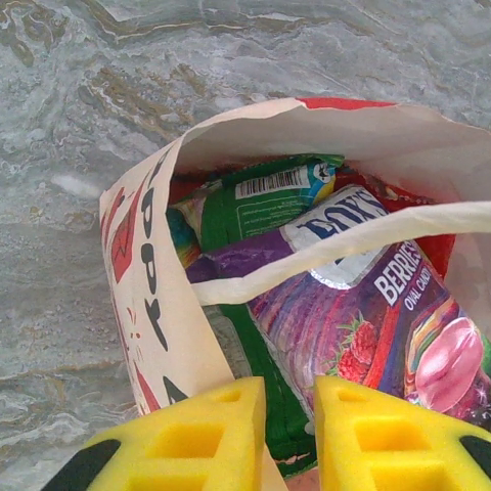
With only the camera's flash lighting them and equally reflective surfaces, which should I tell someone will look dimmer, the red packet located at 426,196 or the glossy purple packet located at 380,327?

the red packet

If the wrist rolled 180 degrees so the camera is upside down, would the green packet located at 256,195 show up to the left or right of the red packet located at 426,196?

right

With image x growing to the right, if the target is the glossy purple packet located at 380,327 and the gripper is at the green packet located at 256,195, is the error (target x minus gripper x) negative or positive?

positive

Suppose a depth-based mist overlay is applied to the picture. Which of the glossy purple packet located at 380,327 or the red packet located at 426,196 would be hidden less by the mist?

the glossy purple packet

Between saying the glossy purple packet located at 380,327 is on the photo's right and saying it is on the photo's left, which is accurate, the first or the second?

the first

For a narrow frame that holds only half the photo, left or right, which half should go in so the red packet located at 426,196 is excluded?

left

